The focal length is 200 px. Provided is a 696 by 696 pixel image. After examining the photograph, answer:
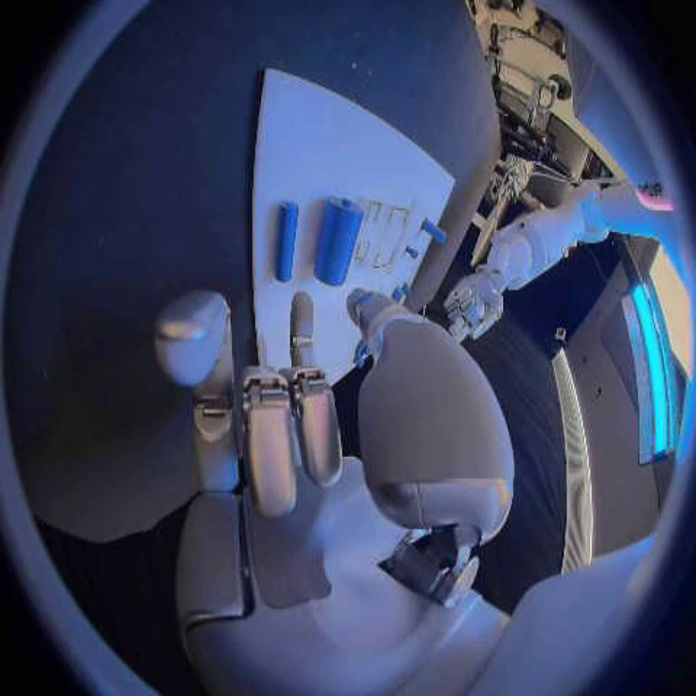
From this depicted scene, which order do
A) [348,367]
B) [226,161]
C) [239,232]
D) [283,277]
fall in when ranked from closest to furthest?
[226,161] < [239,232] < [283,277] < [348,367]

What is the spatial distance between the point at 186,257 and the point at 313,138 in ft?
0.354

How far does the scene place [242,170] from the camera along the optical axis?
0.092m

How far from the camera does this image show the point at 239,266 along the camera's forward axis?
0.129 m

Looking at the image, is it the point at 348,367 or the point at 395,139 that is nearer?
the point at 395,139

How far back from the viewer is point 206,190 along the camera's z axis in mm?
82

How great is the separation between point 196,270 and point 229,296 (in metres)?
0.034

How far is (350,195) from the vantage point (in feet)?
0.537

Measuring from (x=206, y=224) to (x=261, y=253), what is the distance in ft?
0.152

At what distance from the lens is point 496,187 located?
111.2 cm

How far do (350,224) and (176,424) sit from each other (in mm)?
224

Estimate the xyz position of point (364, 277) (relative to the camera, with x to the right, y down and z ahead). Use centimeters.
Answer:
(2.9, -7.9, 27.2)

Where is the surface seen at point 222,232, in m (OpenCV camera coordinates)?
(-0.080, -0.060, 0.105)

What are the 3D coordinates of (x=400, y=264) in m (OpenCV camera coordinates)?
(0.102, -0.118, 0.332)

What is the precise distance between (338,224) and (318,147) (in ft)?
0.168

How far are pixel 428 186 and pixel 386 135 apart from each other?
5.56 inches

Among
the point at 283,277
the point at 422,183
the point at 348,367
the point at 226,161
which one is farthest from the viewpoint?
the point at 348,367

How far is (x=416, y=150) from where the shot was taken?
0.185 meters

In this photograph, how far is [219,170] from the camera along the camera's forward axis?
81mm

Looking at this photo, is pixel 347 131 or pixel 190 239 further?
pixel 347 131

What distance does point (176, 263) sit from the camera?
0.296 feet

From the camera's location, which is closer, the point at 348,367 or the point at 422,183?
the point at 422,183

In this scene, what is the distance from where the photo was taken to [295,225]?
0.406 ft
